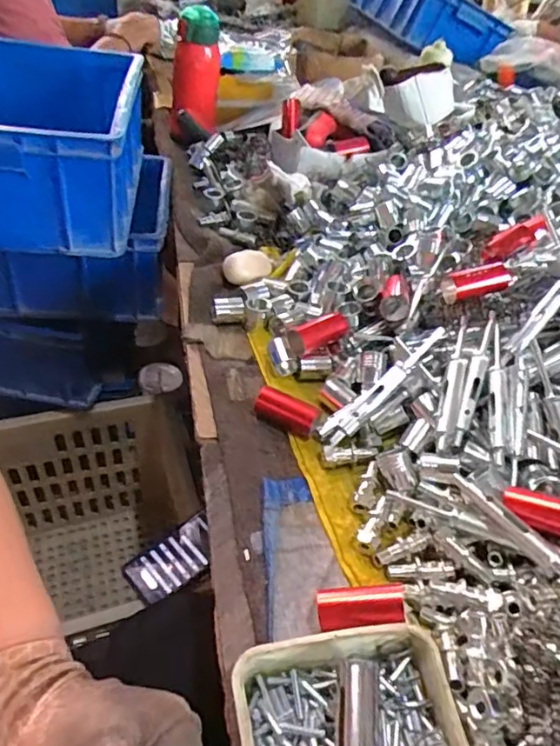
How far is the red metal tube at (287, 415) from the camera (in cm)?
55.0
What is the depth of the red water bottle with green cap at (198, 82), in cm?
96.3
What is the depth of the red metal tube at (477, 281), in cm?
57.8
